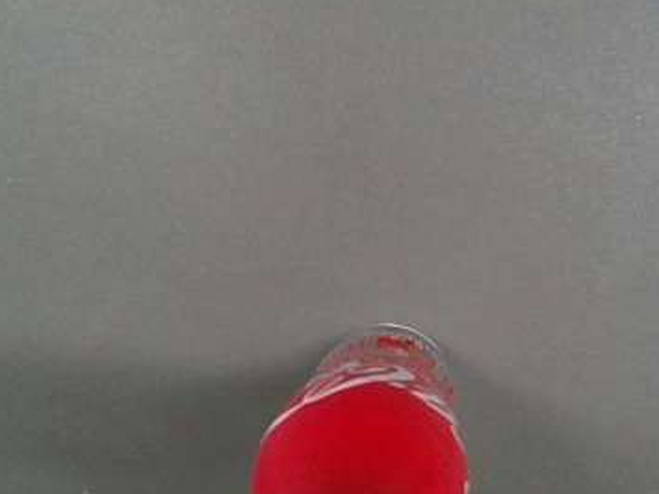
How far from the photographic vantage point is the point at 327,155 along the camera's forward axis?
27.9cm

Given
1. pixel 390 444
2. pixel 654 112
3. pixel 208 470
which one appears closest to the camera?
pixel 390 444

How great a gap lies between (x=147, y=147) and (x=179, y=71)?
0.105ft

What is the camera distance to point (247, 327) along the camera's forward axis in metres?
0.28

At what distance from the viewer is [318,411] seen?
16.3cm

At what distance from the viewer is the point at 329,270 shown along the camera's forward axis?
0.28m

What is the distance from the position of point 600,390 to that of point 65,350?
211 mm

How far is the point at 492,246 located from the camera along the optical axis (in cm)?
27.2

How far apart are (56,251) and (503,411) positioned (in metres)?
0.19

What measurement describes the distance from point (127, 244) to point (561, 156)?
6.77 inches

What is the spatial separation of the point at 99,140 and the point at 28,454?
129 millimetres

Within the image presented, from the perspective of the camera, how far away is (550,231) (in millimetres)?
270

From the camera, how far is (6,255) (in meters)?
0.29

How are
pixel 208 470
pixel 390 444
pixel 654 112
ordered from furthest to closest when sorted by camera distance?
pixel 208 470 → pixel 654 112 → pixel 390 444

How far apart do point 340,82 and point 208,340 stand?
4.44 inches

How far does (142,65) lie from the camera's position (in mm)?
286

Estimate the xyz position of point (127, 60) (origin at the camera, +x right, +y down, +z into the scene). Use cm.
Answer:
(-7.8, -7.2, 28.7)

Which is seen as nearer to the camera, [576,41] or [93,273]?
[576,41]

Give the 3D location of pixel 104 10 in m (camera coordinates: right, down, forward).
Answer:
(-0.086, -0.091, 0.288)

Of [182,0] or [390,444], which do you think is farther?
[182,0]

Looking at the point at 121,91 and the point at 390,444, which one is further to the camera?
the point at 121,91

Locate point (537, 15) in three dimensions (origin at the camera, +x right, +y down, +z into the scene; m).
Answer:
(0.079, -0.088, 0.269)

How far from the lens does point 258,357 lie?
0.28 metres
